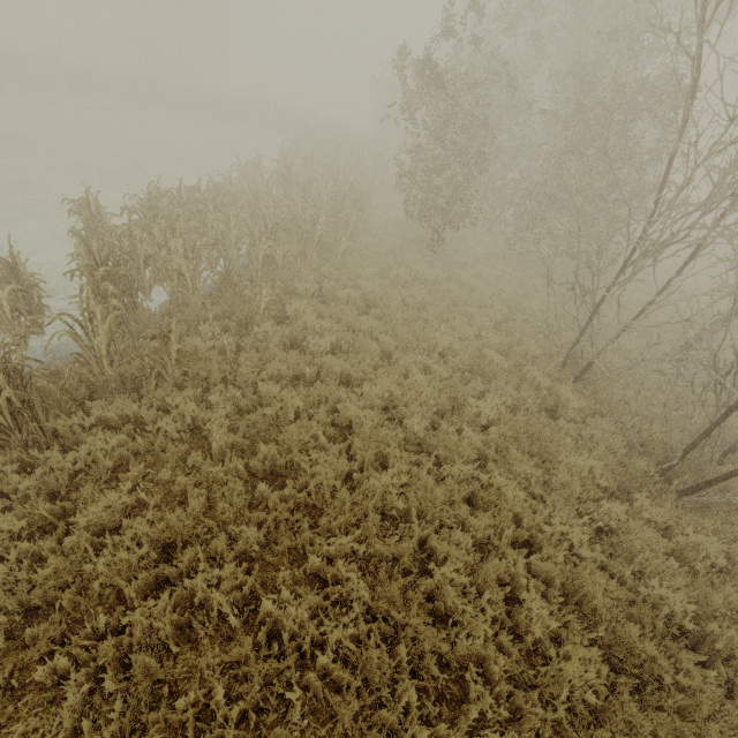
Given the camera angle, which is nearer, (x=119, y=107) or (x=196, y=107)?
(x=119, y=107)

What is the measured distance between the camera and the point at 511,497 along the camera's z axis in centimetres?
498

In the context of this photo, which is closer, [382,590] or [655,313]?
[382,590]

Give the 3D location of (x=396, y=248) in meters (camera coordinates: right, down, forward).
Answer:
(0.92, -4.11, 12.59)

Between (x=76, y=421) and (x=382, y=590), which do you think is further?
(x=76, y=421)

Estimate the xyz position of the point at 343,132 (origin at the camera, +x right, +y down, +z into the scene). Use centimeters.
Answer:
(-187, -1710, 2662)

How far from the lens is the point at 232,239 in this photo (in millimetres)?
9555

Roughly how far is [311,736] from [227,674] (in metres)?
0.97

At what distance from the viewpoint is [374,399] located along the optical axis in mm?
6492

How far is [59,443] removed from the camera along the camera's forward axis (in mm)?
5008

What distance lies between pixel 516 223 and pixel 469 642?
13.3 m

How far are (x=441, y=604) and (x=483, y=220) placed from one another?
16.6 meters

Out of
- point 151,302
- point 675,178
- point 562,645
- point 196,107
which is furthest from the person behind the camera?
point 675,178

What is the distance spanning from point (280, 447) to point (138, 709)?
9.56ft

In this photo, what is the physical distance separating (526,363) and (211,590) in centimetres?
758

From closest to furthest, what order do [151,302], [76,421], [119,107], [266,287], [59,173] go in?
[76,421] → [266,287] → [151,302] → [59,173] → [119,107]

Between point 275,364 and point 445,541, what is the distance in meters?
4.03

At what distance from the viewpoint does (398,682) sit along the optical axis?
3.77 metres

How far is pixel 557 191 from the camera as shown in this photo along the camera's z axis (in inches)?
496

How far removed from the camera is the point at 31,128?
1894 centimetres

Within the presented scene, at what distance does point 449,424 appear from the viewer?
20.6 feet

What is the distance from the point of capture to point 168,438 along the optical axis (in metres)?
5.30
